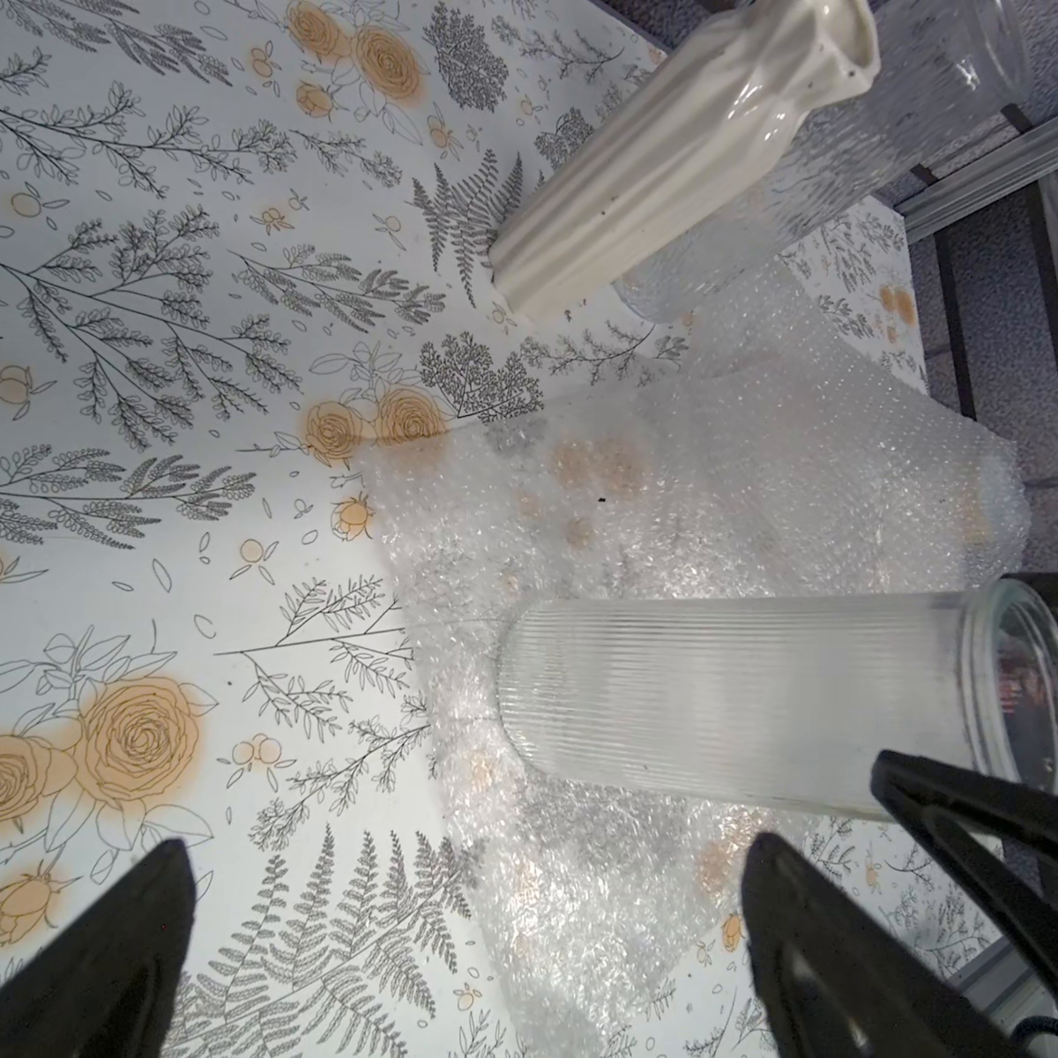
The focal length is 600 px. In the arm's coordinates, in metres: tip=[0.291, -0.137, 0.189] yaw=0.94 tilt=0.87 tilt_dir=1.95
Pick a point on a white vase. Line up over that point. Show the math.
White vase: at (772, 60)
Going straight down, the gripper lands at: (230, 754)
Offset right in the picture ≈ 0.128 m
Offset up in the picture ≈ 0.226 m
Picture right, in the arm's axes = (cos(yaw), sin(yaw)) = (cos(0.94), sin(0.94)) = (0.590, 0.808)
Picture up, in the arm's axes = (-sin(yaw), cos(yaw)) = (-0.808, 0.590)
Move = offset right × picture right + offset up × picture up = 0.128 × (0.590, 0.808) + 0.226 × (-0.808, 0.590) = (-0.107, 0.237) m
Goal = tip + move = (0.291, -0.137) + (-0.107, 0.237) = (0.184, 0.100) m
Distance to move = √((-0.107)² + 0.237²) = 0.260 m
Lined up before the move (within 0.02 m)? 0.260 ≥ 0.02, so no
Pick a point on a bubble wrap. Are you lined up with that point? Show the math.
Bubble wrap: at (772, 475)
Going straight down, the gripper lands at: (230, 754)
Offset right in the picture ≈ 0.381 m
Offset up in the picture ≈ 0.168 m
Picture right, in the arm's axes = (cos(yaw), sin(yaw)) = (cos(0.94), sin(0.94)) = (0.590, 0.808)
Picture up, in the arm's axes = (-sin(yaw), cos(yaw)) = (-0.808, 0.590)
Move = offset right × picture right + offset up × picture up = 0.381 × (0.590, 0.808) + 0.168 × (-0.808, 0.590) = (0.089, 0.407) m
Goal = tip + move = (0.291, -0.137) + (0.089, 0.407) = (0.380, 0.270) m
Distance to move = √(0.089² + 0.407²) = 0.417 m
Lined up (within 0.02 m)? 0.417 ≥ 0.02, so no
